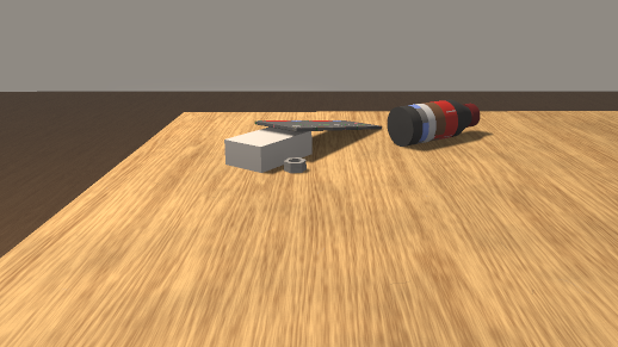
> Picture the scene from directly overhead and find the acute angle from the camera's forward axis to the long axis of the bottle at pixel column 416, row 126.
59 degrees
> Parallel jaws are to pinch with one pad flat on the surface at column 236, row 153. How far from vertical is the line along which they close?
90 degrees
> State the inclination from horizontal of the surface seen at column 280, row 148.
89 degrees
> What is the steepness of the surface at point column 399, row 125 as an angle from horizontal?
90 degrees
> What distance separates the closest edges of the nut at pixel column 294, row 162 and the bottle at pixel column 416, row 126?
0.134 m
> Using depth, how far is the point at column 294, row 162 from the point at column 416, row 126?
0.156 m
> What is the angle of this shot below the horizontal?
18 degrees
